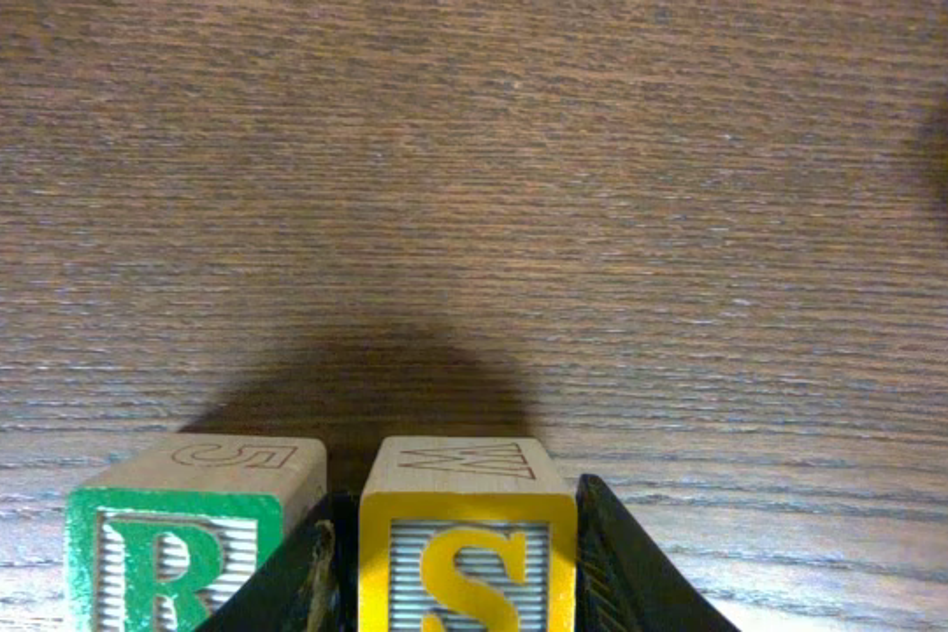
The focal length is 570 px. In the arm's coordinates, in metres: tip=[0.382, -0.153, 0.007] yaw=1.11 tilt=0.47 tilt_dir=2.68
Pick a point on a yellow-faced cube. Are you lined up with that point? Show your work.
Yellow-faced cube: at (469, 502)
Going straight down, the gripper lands at: (442, 518)
Gap right in the image ≈ 0.004 m
Gap up in the image ≈ 0.008 m
Image right, in the arm's axes = (cos(yaw), sin(yaw)) = (cos(1.11), sin(1.11)) = (0.445, 0.896)
Image up, in the arm's axes = (-sin(yaw), cos(yaw)) = (-0.896, 0.445)
Move = gap right × image right + gap up × image up = 0.004 × (0.445, 0.896) + 0.008 × (-0.896, 0.445) = (-0.005, 0.007) m
New position = tip + move = (0.382, -0.153) + (-0.005, 0.007) = (0.377, -0.146) m
Distance to move = √((-0.005)² + 0.007²) = 0.009 m
Lined up (within 0.02 m)? 0.009 < 0.02, so yes
